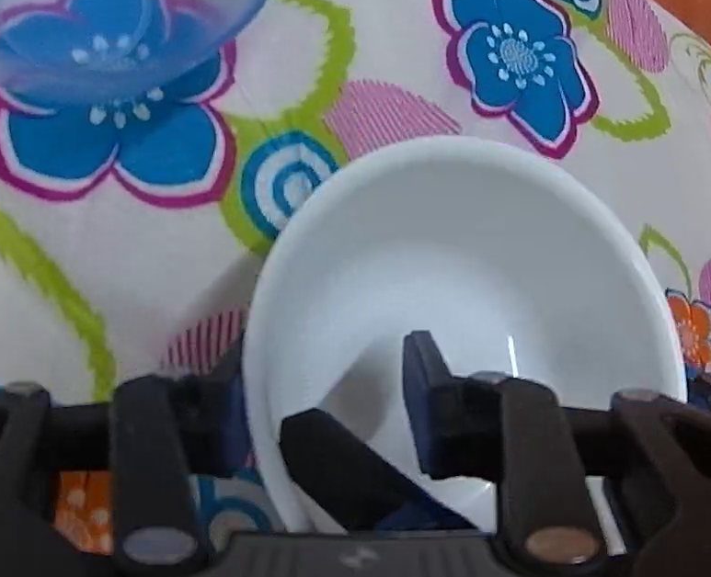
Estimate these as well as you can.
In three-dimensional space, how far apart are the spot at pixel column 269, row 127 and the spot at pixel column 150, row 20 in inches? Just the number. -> 2.0
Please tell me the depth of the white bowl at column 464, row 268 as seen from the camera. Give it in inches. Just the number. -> 7.3
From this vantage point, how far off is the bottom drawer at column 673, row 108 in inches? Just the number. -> Bottom drawer not found
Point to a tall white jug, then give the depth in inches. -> Tall white jug not visible
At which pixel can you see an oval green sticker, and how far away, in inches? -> Oval green sticker not visible
